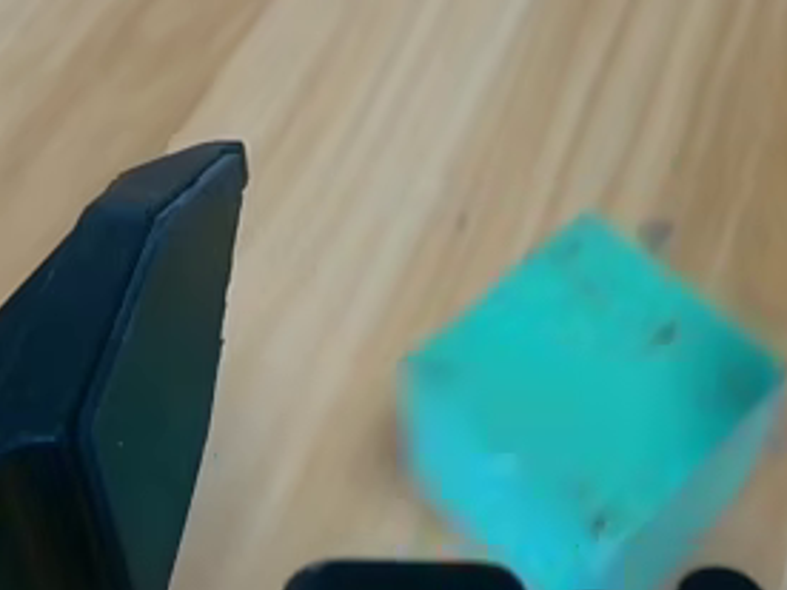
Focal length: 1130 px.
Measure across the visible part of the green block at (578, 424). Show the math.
True size ≈ 5.2 cm
Endpoints: (470, 539), (698, 299)
Size in the image = √((698 − 470)² + (539 − 299)²) = 331 px
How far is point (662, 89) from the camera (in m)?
0.25
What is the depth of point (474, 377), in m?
0.16
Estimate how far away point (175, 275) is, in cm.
9.9
